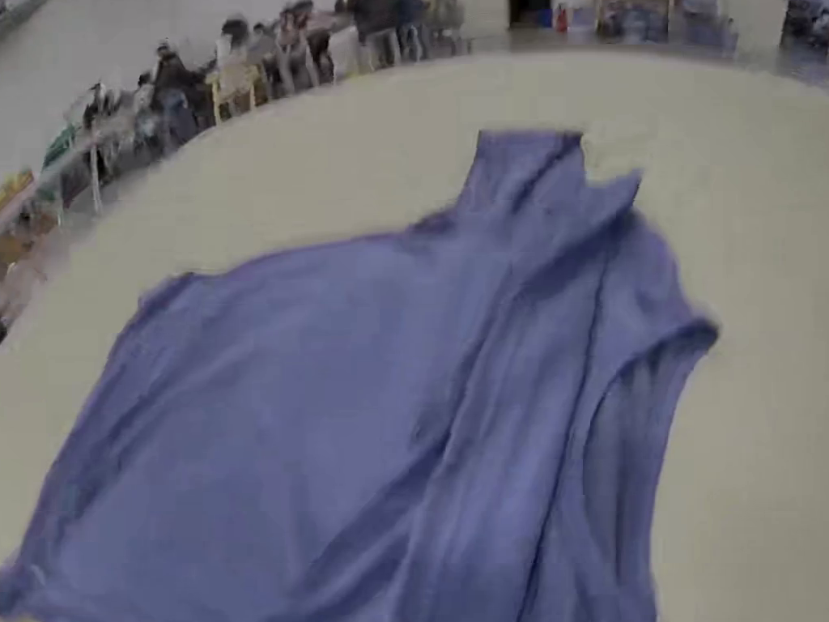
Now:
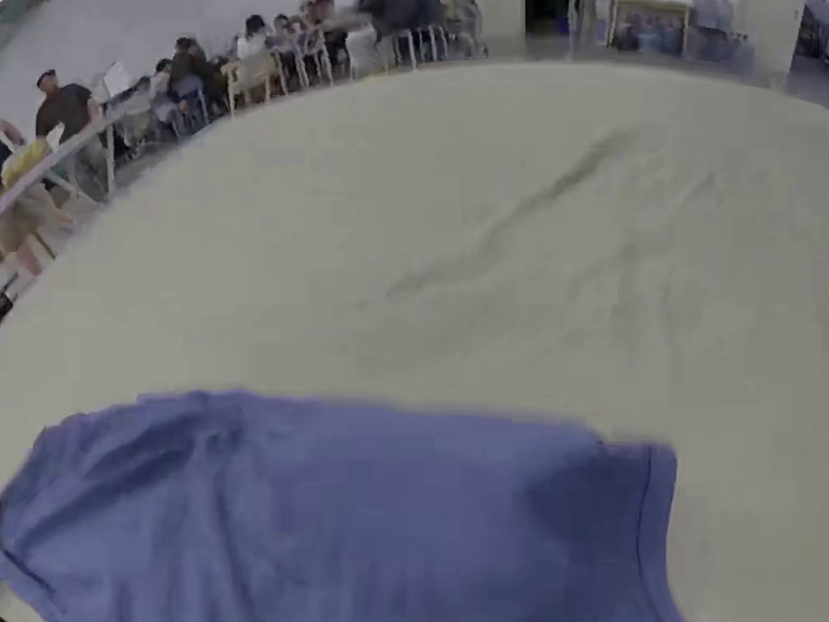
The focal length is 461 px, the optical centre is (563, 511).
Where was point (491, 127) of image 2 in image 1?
[472, 119]
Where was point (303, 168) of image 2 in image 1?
[283, 171]
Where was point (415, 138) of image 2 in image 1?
[396, 134]
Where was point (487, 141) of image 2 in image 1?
[469, 133]
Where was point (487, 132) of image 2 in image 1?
[469, 124]
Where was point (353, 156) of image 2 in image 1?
[333, 156]
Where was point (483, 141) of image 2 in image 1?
[465, 133]
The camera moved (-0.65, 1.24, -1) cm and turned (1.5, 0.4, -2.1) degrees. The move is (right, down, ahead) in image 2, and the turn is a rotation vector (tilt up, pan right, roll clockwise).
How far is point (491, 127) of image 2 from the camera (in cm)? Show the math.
Match in image 1: (472, 119)
Lens distortion: too large to triangulate
Depth by eye ~ 49.4 cm
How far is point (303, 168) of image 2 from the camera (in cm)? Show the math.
Match in image 1: (283, 171)
Lens distortion: too large to triangulate
Depth by eye ~ 47.1 cm
